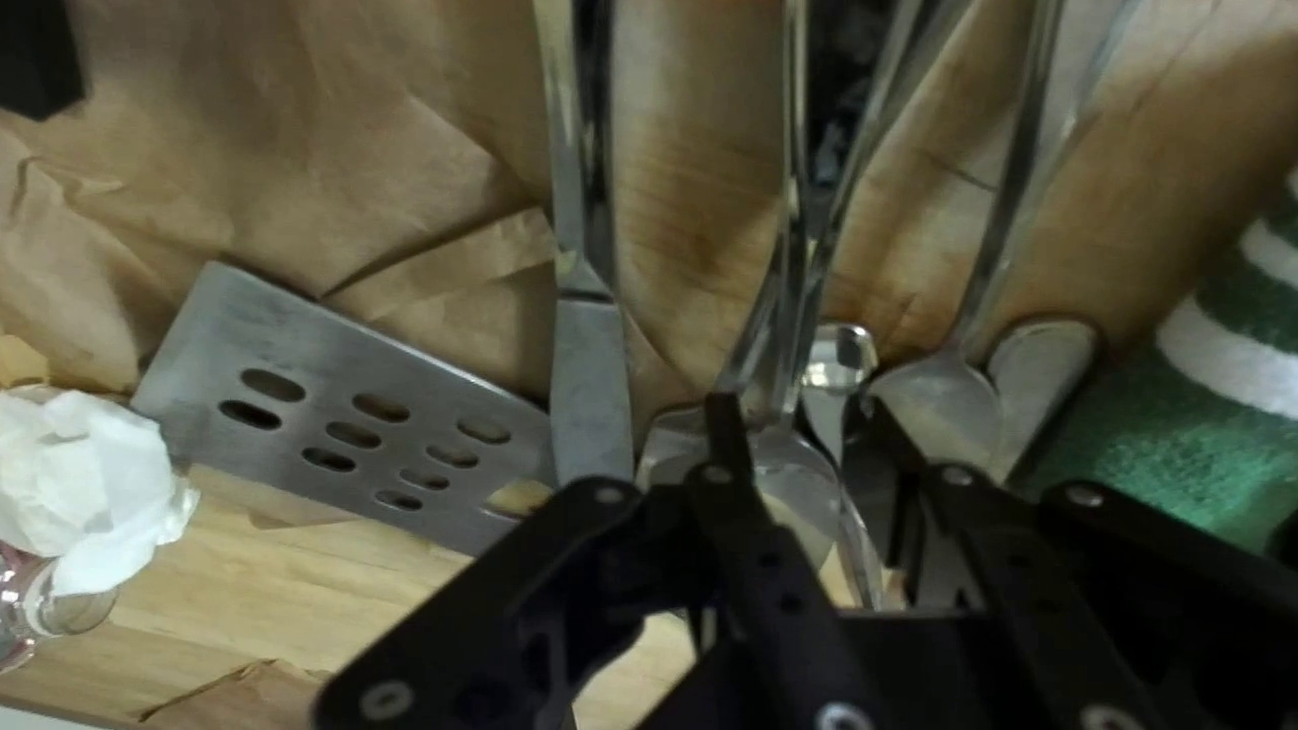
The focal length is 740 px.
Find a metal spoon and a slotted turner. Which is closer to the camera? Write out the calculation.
Metal spoon: at (939, 396), depth ≈ 16.9 cm
Slotted turner: at (295, 402), depth ≈ 19.2 cm
Compare the depths: 16.9 < 19.2
Closer to the camera: metal spoon
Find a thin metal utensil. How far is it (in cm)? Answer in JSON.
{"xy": [1042, 356], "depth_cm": 16.3}
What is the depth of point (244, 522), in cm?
26.7
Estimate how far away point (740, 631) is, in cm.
8.4
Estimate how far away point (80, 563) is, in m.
0.187
